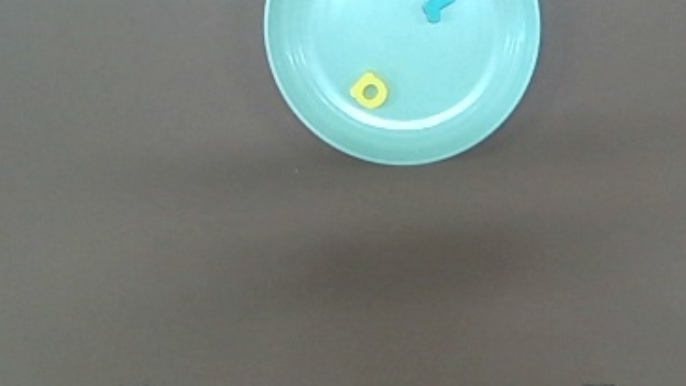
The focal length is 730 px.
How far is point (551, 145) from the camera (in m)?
0.561
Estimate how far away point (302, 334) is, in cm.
58.7
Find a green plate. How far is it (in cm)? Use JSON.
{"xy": [400, 6], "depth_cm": 53.6}
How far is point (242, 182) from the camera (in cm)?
56.5
